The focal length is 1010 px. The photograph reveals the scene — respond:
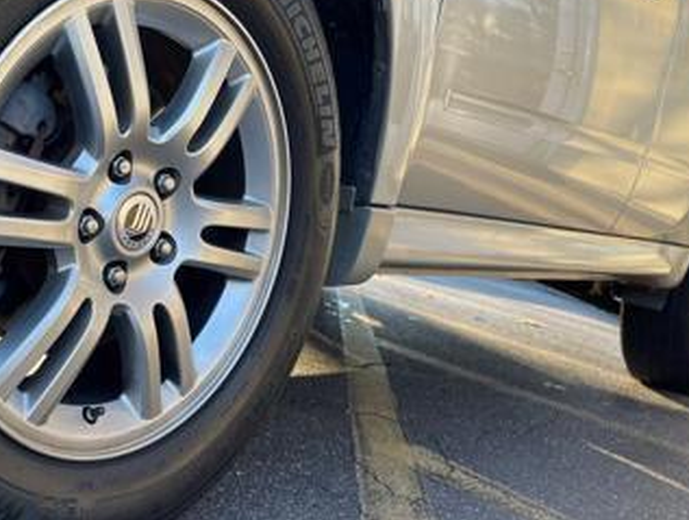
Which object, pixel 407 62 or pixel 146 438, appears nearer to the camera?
pixel 146 438

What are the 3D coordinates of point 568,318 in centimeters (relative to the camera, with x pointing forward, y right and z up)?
(599, 127, -33)

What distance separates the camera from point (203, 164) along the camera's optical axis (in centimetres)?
158

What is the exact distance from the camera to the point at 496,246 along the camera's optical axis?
7.90 feet

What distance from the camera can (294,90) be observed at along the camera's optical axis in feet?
5.52

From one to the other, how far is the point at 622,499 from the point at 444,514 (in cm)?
57

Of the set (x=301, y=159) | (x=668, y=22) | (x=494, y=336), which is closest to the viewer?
(x=301, y=159)

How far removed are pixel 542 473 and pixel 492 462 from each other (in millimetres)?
119

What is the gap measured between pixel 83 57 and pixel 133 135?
0.48 feet

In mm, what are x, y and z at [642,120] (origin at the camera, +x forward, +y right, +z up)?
(2769, 783, 372)

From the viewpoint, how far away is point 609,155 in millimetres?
2691

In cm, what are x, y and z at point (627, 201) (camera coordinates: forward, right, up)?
(291, 78, 17)

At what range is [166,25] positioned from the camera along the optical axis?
5.07 feet

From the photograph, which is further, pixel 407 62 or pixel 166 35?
pixel 407 62

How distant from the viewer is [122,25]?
1.44 meters

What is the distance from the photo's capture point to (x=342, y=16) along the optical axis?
6.44 feet

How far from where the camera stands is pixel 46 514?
1.45 metres

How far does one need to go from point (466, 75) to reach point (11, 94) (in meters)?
0.98

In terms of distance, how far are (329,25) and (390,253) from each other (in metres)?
0.48

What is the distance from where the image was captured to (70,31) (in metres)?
1.38

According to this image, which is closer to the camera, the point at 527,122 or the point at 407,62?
the point at 407,62

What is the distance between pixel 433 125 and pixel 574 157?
0.63 meters

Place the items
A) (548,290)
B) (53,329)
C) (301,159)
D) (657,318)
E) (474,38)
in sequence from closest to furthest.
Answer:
(53,329), (301,159), (474,38), (657,318), (548,290)
